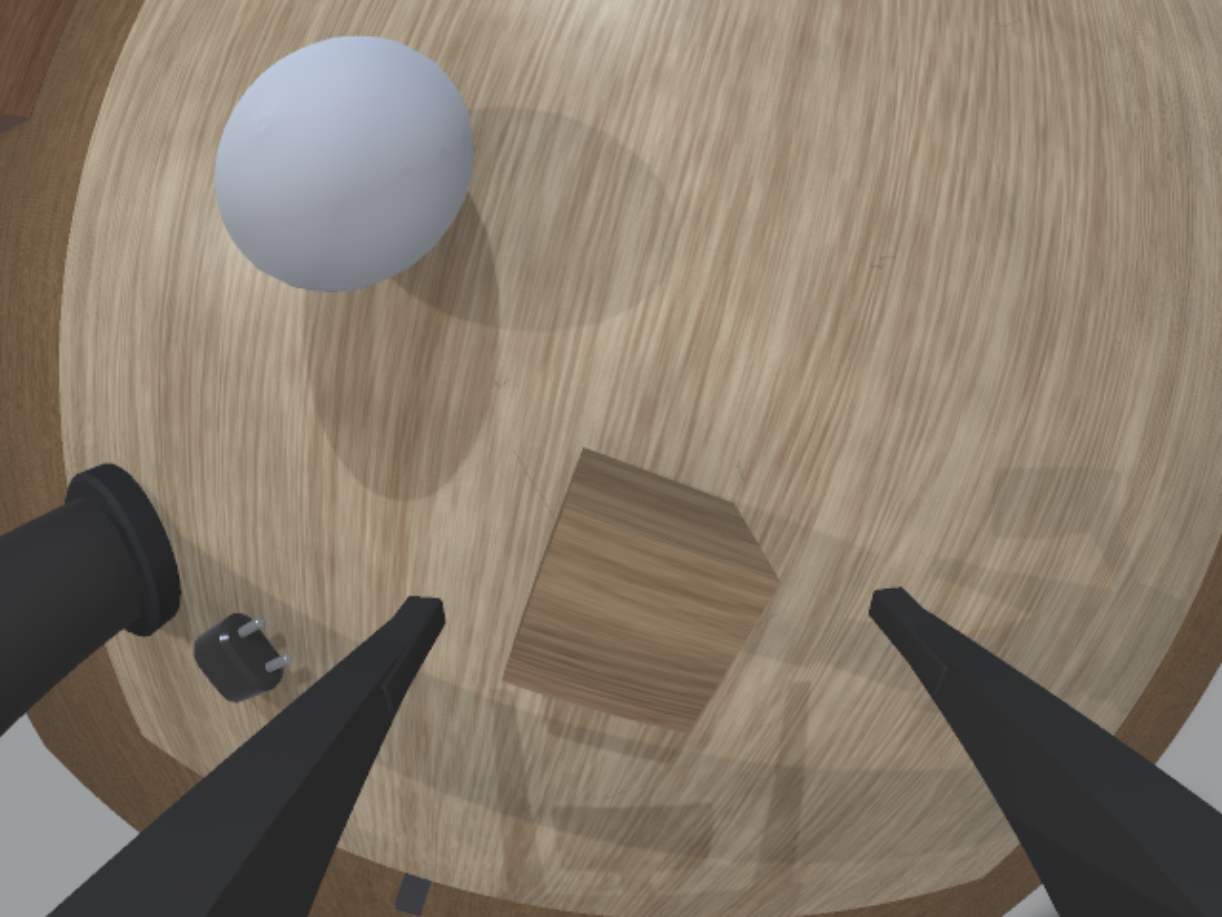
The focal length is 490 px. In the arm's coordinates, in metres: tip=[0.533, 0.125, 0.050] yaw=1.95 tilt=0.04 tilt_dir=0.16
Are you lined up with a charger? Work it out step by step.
Charger: at (239, 658)
Where the gripper would land: (664, 614)
Gap right in the image ~ -0.167 m
Gap up in the image ~ -0.057 m
Image right, in the arm's axes = (cos(yaw), sin(yaw)) = (cos(1.95), sin(1.95)) = (-0.370, 0.929)
Image up, in the arm's axes = (-sin(yaw), cos(yaw)) = (-0.929, -0.370)
Move = gap right * image right + gap up * image up = -0.167 * (-0.370, 0.929) + (-0.057) * (-0.929, -0.370) = (0.115, -0.134) m
New position = tip + move = (0.533, 0.125) + (0.115, -0.134) = (0.648, -0.009) m
Distance to move = sqrt(0.115**2 + (-0.134)**2) = 0.177 m
Lined up (within 0.02 m)? 0.177 >= 0.02, so no
